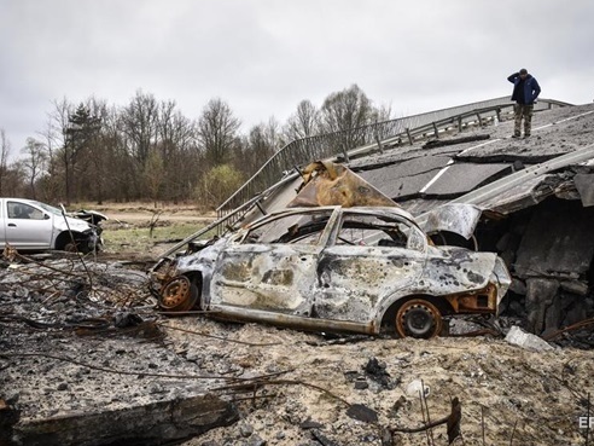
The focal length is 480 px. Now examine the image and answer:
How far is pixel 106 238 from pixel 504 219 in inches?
566

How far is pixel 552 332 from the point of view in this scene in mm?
6670

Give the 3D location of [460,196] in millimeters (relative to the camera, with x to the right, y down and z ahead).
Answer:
(3185, -518, 9446)

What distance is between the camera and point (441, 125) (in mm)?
18860

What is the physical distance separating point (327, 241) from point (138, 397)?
113 inches

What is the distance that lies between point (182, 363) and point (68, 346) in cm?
125

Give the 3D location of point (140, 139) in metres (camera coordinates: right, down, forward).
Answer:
(-16.48, -8.78, 50.65)

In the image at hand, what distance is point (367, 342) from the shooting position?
17.3 feet

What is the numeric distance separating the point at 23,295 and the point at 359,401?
5.62 metres

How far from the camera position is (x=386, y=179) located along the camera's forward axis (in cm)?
1254

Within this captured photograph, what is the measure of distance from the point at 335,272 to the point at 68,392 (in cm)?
294

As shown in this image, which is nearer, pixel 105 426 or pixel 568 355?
pixel 105 426

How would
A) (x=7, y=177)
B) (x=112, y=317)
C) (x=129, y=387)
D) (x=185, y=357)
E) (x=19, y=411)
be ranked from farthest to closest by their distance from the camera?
(x=7, y=177)
(x=112, y=317)
(x=185, y=357)
(x=129, y=387)
(x=19, y=411)

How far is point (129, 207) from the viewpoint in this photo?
3942 centimetres

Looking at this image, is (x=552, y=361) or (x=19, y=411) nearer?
(x=19, y=411)

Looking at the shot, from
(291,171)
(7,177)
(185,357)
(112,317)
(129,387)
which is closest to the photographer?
(129,387)

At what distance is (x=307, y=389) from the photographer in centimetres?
402

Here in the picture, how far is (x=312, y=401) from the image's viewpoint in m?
3.84

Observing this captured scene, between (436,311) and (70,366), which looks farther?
(436,311)

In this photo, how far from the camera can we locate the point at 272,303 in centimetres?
564

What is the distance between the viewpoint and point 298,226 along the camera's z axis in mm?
6610

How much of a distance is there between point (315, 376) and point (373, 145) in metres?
14.2

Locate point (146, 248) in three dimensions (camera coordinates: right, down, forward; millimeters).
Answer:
(-4753, 801, 15209)
